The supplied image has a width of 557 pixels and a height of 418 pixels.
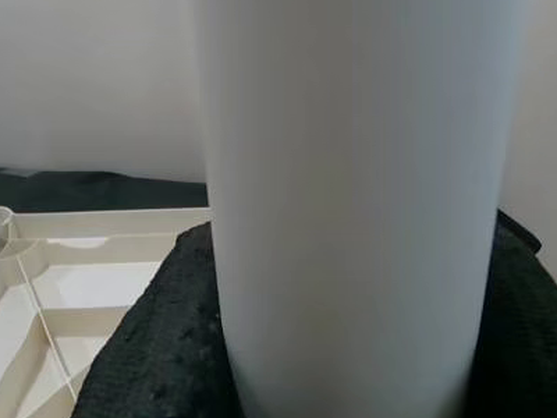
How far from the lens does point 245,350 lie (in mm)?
61

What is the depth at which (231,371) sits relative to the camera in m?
0.065

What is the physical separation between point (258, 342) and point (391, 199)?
0.067ft

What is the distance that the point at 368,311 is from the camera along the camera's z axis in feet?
0.178

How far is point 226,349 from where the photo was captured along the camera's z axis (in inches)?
2.54

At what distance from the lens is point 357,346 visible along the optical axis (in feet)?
0.182

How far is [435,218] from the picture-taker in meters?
0.053

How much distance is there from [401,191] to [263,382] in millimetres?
25

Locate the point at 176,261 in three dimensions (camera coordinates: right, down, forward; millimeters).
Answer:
(-14, 7, 76)

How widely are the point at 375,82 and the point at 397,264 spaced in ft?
0.057

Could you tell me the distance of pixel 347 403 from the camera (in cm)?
5.8

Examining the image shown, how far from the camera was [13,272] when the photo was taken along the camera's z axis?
0.550 meters

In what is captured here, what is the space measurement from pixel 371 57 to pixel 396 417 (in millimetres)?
37

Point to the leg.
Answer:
[352, 127]

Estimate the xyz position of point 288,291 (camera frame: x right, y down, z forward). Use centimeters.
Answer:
(0.1, 0.8, 5.5)
